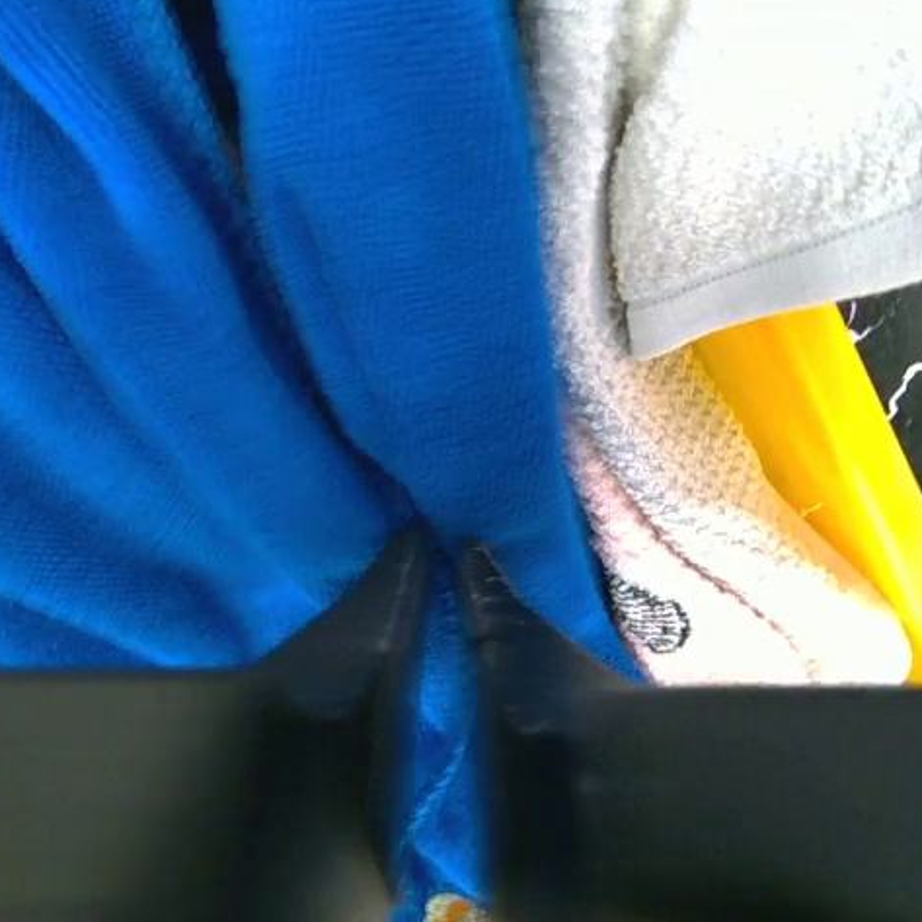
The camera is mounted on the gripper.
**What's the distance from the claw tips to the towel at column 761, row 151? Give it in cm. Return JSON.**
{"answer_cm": 9}

